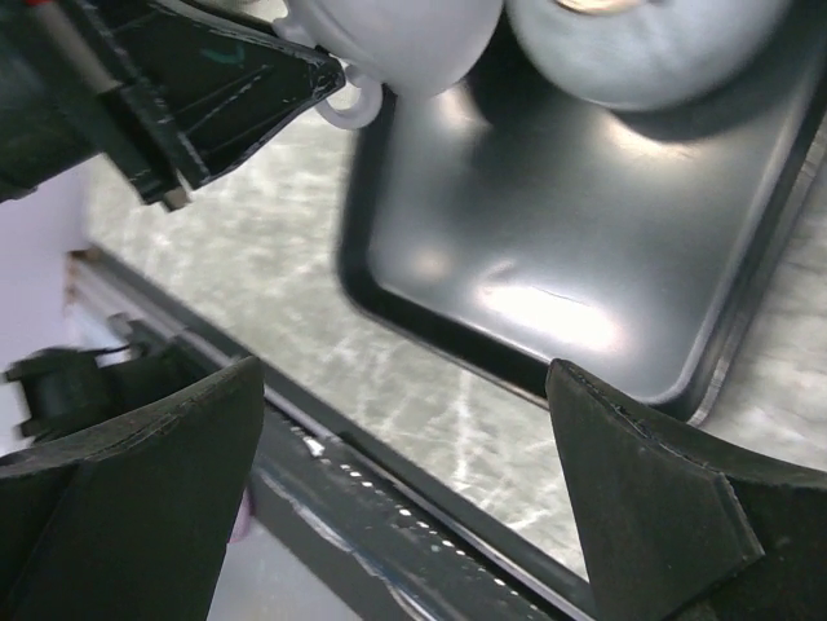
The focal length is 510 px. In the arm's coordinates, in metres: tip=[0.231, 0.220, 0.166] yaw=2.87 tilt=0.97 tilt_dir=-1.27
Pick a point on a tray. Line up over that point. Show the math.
Tray: at (526, 227)
Spot straight below the gripper: (595, 318)
Offset right in the image ≈ -0.040 m
Offset up in the image ≈ 0.048 m
Image right, in the arm's axes = (cos(yaw), sin(yaw)) = (cos(2.87), sin(2.87)) = (-0.963, 0.268)
Image up, in the arm's axes = (-sin(yaw), cos(yaw)) = (-0.268, -0.963)
Move = offset right × image right + offset up × image up = -0.040 × (-0.963, 0.268) + 0.048 × (-0.268, -0.963) = (0.026, -0.057) m
Target = tip + move = (0.231, 0.220) + (0.026, -0.057) = (0.257, 0.163) m
Length of the move = √(0.026² + (-0.057)²) = 0.063 m
Lined up to begin with (within 0.02 m)? 0.063 ≥ 0.02, so no
